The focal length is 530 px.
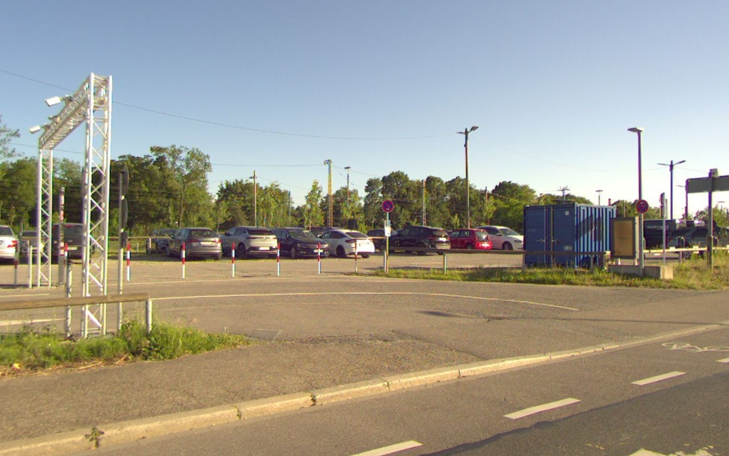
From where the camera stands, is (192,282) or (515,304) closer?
(515,304)

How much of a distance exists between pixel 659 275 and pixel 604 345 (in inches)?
391

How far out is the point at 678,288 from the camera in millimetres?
15514

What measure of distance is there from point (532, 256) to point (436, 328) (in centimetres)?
1275

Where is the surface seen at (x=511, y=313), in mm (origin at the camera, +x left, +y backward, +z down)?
(-2863, -10767, 1610)

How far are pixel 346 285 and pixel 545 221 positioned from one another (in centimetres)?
958

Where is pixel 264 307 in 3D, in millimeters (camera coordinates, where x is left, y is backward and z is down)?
(1931, -10049, 1460)

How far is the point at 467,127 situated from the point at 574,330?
3063 centimetres

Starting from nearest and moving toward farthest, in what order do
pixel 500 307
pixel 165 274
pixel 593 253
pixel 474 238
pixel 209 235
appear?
pixel 500 307 → pixel 165 274 → pixel 593 253 → pixel 209 235 → pixel 474 238

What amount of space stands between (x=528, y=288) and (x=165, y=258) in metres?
14.4

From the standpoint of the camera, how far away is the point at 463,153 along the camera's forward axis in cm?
3888

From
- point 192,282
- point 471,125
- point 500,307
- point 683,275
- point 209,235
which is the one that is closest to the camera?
point 500,307

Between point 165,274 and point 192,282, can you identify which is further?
point 165,274

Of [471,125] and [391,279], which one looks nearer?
[391,279]

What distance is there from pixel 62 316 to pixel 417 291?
25.7ft

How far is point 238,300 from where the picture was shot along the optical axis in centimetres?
1078

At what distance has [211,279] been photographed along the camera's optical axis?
46.6ft

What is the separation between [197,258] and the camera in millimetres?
21033

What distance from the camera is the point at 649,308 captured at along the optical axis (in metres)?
12.1

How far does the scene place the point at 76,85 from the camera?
7.62 m

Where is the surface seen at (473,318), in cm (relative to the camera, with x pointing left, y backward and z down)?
(-203, -1023, 164)

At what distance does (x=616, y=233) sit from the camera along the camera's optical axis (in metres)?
18.0

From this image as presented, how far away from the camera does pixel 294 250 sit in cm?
2510
